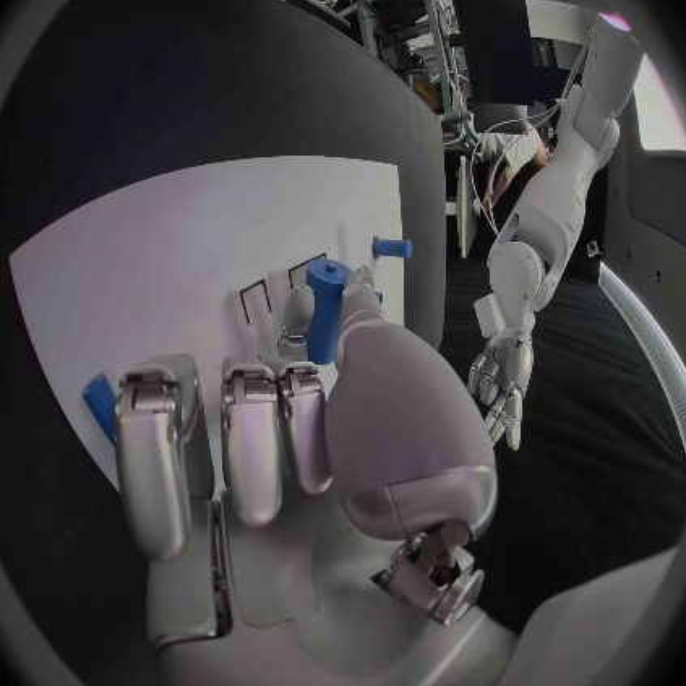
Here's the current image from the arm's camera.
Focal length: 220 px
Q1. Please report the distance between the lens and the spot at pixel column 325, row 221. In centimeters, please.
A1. 18.1 cm

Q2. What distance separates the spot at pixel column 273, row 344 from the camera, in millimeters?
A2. 156 mm

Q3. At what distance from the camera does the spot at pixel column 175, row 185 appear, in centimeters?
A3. 8.5 cm

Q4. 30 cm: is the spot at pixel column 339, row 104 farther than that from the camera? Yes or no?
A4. No

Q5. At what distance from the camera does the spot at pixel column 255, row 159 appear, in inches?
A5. 4.8 in

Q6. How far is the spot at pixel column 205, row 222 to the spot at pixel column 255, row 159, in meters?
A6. 0.052 m

